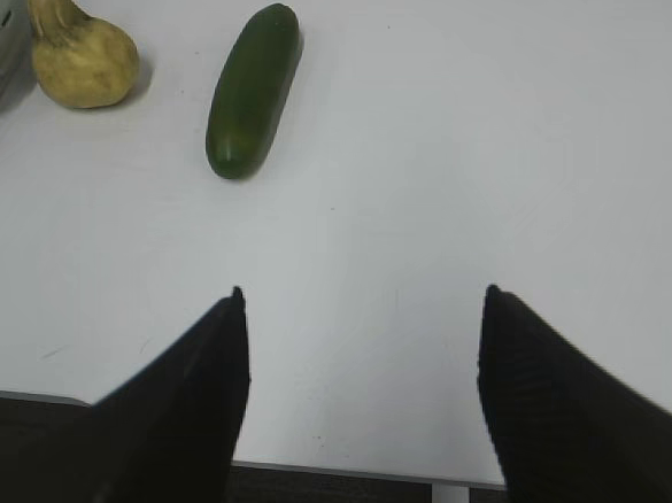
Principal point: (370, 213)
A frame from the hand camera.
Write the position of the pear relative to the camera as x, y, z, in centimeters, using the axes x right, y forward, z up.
[-20.0, 39.9, 10.9]
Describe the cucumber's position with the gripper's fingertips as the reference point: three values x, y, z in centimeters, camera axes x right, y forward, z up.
[-8.2, 28.6, 11.8]
